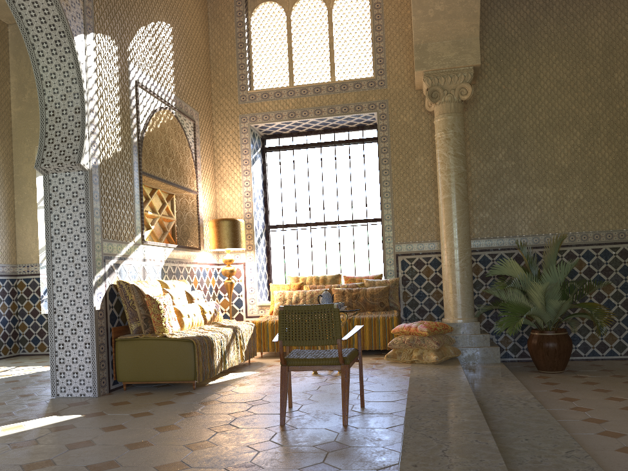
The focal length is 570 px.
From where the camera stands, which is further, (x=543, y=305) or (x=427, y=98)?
(x=427, y=98)

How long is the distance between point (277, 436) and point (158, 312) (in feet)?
11.6

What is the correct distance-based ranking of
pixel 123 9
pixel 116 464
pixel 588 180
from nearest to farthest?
pixel 116 464 → pixel 123 9 → pixel 588 180

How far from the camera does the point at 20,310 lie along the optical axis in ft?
44.4

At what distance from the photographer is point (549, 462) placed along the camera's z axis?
470 centimetres

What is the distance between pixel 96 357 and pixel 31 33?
4.42 metres

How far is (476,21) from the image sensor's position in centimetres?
1074

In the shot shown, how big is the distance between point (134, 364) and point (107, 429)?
2.19 meters

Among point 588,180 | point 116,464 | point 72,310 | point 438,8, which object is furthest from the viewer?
point 588,180

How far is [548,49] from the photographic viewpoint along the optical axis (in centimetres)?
1172

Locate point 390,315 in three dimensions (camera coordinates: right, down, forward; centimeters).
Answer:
(145, 151, 1073)

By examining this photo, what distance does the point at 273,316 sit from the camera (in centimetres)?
1150

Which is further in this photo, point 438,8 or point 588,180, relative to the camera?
point 588,180

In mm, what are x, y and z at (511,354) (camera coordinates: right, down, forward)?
(4001, 2397, 11403)

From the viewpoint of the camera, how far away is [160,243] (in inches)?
389

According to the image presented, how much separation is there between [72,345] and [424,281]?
6.96 metres

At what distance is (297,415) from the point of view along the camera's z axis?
6.03 m

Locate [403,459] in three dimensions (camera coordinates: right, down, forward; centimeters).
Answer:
(71, 176, 439)

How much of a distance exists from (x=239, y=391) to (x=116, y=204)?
11.0 feet

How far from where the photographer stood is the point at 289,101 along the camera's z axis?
41.5ft

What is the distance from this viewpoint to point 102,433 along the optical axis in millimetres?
5666

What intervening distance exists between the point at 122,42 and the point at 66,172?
2506mm

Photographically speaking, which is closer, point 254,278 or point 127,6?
point 127,6
